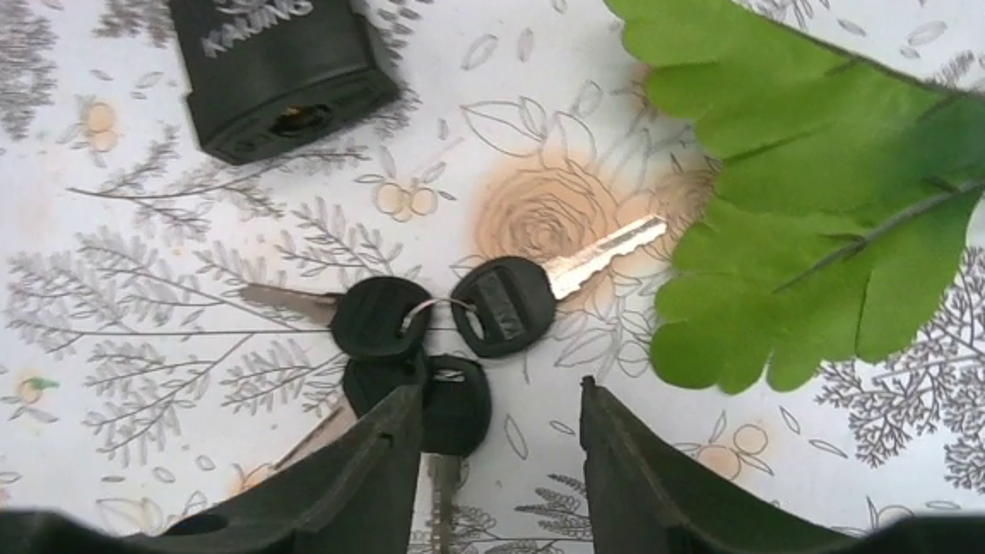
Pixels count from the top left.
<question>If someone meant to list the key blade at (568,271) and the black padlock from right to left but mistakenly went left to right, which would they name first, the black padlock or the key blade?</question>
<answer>The black padlock</answer>
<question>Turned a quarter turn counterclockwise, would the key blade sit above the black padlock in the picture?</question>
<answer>Yes</answer>
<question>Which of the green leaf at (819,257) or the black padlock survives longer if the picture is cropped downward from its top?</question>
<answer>The green leaf</answer>
